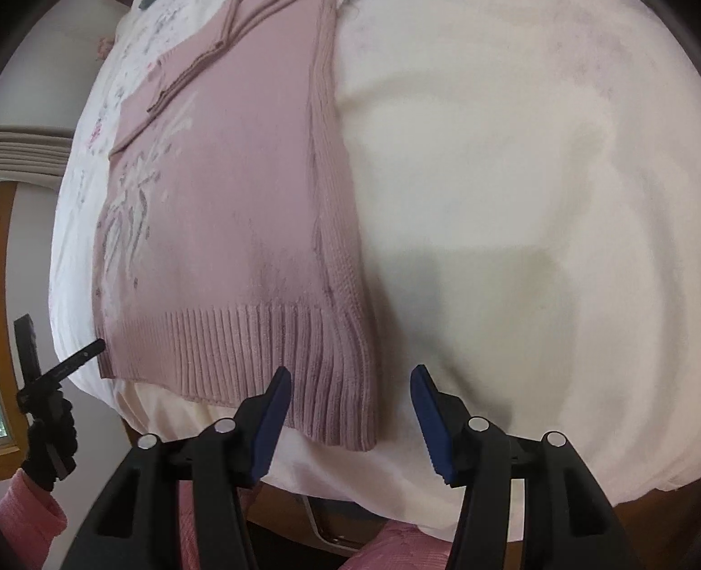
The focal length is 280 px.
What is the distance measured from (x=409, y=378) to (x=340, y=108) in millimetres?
146

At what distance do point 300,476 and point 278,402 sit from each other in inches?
3.79

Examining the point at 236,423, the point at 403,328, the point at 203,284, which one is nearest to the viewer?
the point at 236,423

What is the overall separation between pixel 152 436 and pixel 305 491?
0.13 m

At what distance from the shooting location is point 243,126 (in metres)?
0.17

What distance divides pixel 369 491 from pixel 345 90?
0.760 ft

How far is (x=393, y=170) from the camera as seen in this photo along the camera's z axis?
0.12 m

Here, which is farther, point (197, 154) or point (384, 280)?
point (197, 154)

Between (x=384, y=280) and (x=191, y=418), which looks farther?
(x=191, y=418)

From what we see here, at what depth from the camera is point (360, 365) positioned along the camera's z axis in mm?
124

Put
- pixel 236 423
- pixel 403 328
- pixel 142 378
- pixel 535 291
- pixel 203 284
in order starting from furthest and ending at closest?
1. pixel 142 378
2. pixel 203 284
3. pixel 403 328
4. pixel 535 291
5. pixel 236 423

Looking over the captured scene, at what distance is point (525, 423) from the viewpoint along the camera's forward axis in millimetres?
96

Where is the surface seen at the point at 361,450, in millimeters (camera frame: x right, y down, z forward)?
(6, 84, 123)

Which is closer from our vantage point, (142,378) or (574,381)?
(574,381)

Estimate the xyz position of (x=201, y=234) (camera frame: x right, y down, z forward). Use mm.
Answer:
(-107, -37, 178)

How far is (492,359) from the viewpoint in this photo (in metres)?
0.10

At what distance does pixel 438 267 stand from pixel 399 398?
0.06m

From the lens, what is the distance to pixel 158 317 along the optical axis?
20.5 centimetres

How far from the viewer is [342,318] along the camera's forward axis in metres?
0.13

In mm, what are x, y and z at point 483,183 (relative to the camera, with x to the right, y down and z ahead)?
(58, -45, 105)

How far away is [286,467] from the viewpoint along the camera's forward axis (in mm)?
153

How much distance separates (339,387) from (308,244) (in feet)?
0.24

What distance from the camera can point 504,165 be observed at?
0.10 metres
